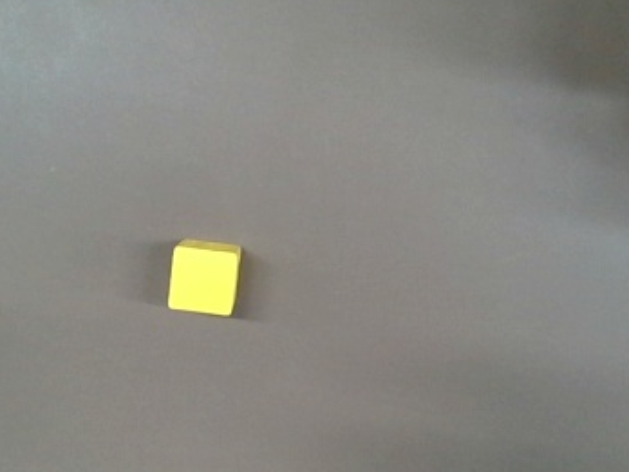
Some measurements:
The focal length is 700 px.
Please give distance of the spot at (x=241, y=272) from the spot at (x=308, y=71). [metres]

~0.171 metres

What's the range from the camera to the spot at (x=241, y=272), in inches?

~22.9 inches

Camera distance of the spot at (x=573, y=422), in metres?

~0.610 metres

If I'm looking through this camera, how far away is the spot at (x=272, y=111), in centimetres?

~56.9 centimetres

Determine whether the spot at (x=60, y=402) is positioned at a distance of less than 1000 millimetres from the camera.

yes

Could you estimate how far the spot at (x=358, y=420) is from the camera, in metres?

~0.600 metres

